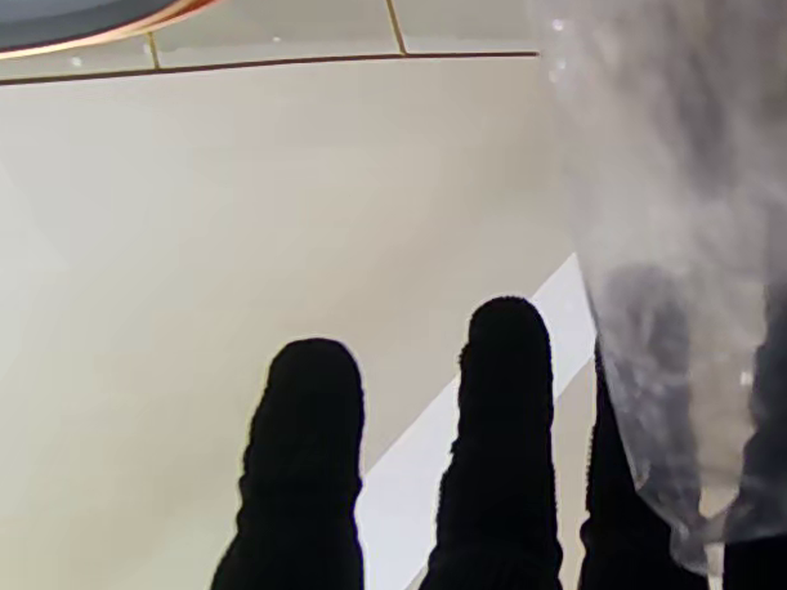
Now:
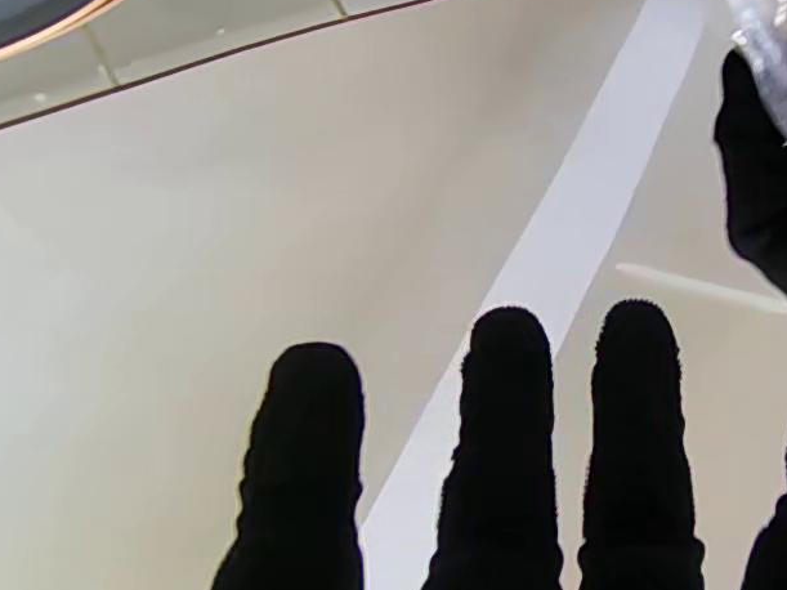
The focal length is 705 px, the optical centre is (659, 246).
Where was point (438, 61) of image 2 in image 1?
[482, 113]
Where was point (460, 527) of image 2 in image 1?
on the gripper
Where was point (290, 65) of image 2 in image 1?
[336, 85]
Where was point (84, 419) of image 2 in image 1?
[21, 398]
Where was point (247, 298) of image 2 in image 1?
[226, 308]
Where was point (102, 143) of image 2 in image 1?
[127, 121]
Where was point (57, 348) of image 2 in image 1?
[16, 318]
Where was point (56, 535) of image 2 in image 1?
out of view
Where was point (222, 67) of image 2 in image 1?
[268, 73]
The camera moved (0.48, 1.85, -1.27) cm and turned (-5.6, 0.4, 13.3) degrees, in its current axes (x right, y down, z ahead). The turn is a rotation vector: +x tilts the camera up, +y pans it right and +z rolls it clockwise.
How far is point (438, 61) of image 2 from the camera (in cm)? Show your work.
Match in image 1: (482, 113)
Lens distortion: small
With the camera's turn undone = (482, 113) rotated by (5.6, -0.4, -13.3) degrees = (439, 87)
Disparity in y = 87 - 61 = 26 px
Pixels from centre = 87 - 246 = -159 px
Depth = (focal length * move down - pixels from centre * move ahead) / disparity = (705 * 1.85 - (-159) * (-1.27)) / 26 = (1304.25 - 201.93) / 26 = 1102.32 / 26 = 42.4 cm
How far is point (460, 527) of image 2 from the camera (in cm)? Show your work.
Match in image 1: it moves with the camera, so can't triangulate
Depth by eye ~ 11.9 cm
